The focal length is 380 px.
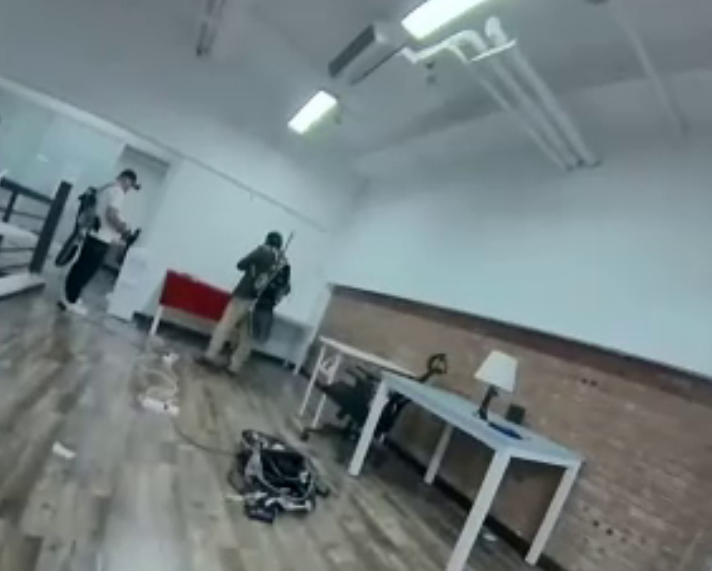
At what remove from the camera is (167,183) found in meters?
5.26

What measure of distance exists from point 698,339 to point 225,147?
5661 millimetres

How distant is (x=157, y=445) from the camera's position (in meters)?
1.90

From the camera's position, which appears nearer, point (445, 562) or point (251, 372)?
point (445, 562)

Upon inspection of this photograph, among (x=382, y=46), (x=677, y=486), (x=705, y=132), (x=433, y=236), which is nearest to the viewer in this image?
(x=677, y=486)

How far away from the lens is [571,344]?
7.400 ft

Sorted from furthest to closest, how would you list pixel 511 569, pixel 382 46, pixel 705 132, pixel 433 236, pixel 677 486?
pixel 433 236 > pixel 382 46 > pixel 705 132 > pixel 511 569 > pixel 677 486

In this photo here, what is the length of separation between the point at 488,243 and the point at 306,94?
3.16m

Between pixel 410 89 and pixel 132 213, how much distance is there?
163.77 inches

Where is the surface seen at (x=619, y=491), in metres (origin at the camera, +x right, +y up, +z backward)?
(1.410, -1.076, -1.536)

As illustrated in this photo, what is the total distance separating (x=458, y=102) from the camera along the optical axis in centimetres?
341.7

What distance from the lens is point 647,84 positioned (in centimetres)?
202.6

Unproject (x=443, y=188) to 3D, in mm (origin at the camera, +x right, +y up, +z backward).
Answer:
(919, 1097, -4254)

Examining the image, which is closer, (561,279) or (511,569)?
(511,569)

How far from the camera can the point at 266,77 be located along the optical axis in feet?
16.22

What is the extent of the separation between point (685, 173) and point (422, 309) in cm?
257.9

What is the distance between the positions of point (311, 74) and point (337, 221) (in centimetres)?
219.0

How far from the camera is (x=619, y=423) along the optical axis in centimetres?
173.4

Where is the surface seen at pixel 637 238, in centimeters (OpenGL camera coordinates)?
(172.0, 39.0, -204.5)

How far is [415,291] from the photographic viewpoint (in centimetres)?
387.7

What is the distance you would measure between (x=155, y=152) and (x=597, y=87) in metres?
5.29

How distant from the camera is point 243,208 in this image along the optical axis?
18.265ft

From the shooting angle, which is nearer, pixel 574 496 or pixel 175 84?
pixel 574 496
